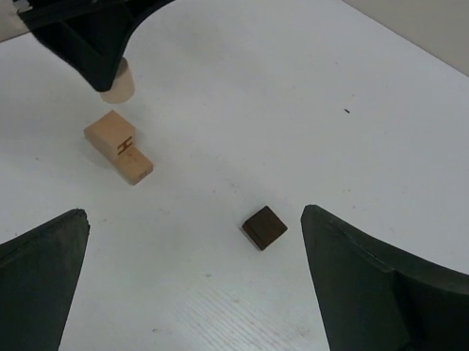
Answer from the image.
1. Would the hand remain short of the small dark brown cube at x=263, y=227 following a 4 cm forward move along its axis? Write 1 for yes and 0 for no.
1
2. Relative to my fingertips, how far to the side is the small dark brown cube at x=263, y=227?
Right by 0.06 m
